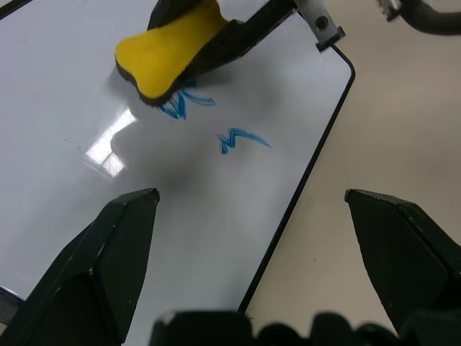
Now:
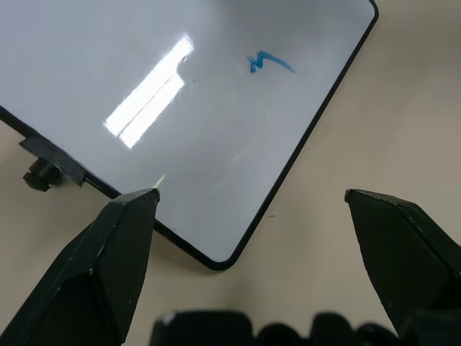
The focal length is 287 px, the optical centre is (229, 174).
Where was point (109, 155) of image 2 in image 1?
hidden
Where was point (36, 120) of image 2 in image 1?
out of view
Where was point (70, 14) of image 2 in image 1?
[13, 111]
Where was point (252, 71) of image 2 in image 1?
[223, 152]
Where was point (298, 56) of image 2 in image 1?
[274, 128]
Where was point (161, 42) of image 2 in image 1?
[120, 132]
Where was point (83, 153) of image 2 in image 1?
[24, 275]
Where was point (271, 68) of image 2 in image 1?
[245, 144]
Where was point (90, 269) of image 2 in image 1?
on the gripper
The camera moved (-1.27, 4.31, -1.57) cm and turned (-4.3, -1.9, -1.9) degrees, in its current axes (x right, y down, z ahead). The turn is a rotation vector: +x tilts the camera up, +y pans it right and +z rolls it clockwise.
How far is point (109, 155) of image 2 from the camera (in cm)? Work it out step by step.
In image 1: hidden, so can't triangulate
Estimated depth: about 15.1 cm
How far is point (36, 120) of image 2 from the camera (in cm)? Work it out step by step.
In image 1: out of view, so can't triangulate
Estimated depth: about 14.0 cm
